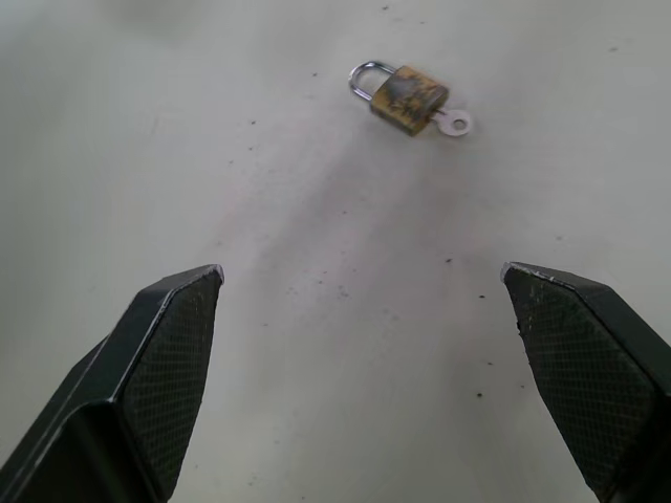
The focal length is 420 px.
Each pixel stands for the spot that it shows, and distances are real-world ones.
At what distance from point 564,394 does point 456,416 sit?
0.03 metres

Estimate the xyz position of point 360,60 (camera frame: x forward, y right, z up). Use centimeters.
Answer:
(16.5, 1.2, 7.6)

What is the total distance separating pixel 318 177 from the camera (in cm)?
15.4

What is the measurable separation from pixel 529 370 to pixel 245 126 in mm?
137

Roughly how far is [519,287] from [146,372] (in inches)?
3.09

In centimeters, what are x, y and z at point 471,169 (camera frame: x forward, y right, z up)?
(13.8, 4.7, 2.7)

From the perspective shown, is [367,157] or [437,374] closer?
[437,374]

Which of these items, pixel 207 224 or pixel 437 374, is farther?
pixel 207 224

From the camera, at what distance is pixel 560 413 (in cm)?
7.7

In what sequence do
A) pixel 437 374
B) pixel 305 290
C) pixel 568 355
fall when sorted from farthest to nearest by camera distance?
pixel 305 290 > pixel 437 374 > pixel 568 355

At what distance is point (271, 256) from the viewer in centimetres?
14.8

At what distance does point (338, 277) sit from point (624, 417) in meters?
0.09

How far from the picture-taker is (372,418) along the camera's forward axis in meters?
0.11

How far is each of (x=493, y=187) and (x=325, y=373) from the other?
0.08 m

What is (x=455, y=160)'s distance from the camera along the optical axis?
140 mm

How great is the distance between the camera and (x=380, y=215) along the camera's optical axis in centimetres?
14.2

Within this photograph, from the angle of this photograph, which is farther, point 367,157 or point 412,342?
point 367,157

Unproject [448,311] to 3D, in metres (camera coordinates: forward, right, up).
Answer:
(0.121, 0.034, -0.018)

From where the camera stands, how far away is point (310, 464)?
11.3 centimetres

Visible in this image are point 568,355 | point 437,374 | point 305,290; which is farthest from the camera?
point 305,290

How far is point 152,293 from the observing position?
77 millimetres

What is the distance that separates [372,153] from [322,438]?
96mm

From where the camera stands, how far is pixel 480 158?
5.42 inches
